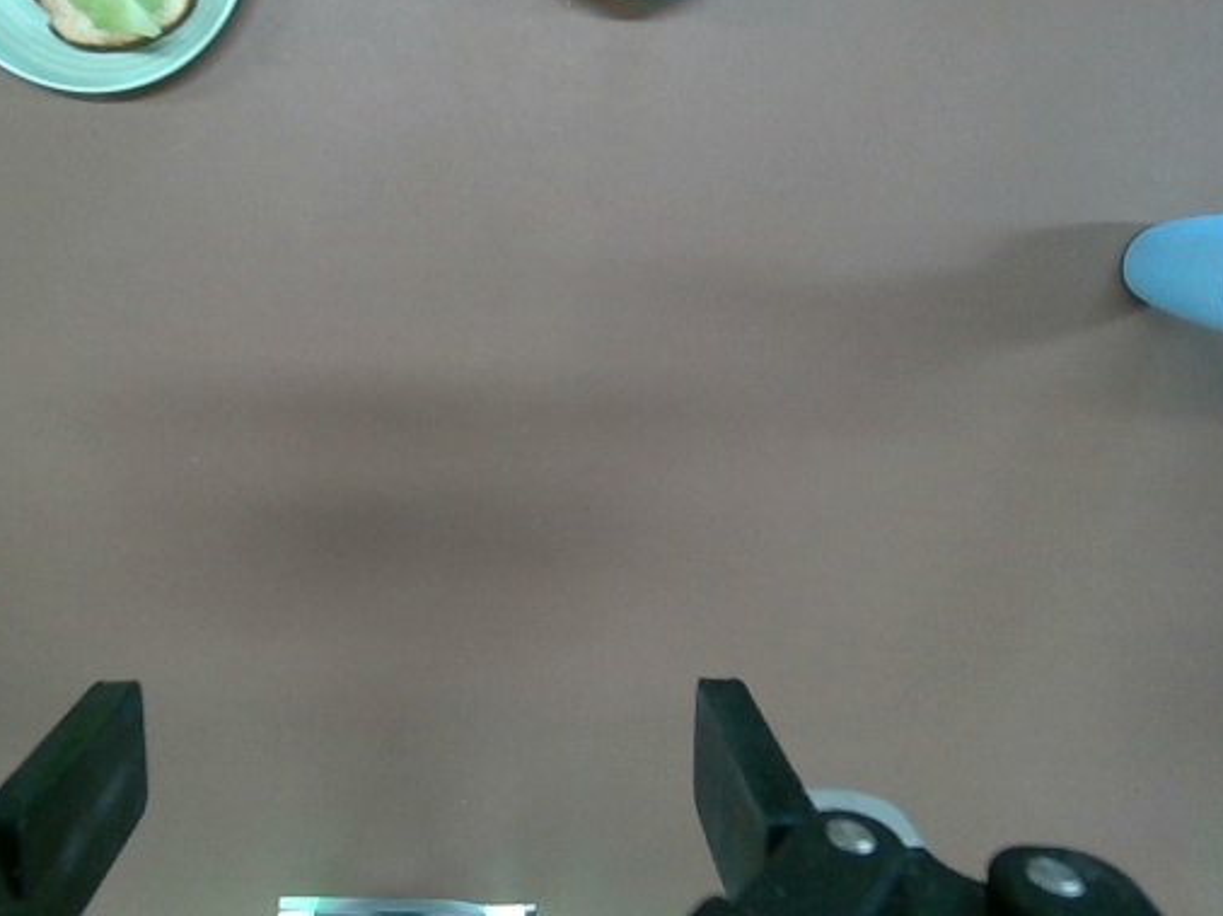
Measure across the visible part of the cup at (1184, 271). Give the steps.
Physical size ≈ 6.4 cm
Edge pixels: (1184, 218), (1184, 317)
Apparent size = 317 - 218 = 99 px
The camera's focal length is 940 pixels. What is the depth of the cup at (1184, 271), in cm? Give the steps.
Distance = focal length × physical size / apparent size = 940 × 6.4 / 99 = 60.8 cm
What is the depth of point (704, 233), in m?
0.624
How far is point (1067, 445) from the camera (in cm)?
66.1
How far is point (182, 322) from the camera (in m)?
0.621
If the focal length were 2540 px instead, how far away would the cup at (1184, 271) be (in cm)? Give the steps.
Distance = focal length × physical size / apparent size = 2540 × 6.4 / 99 = 164.2 cm
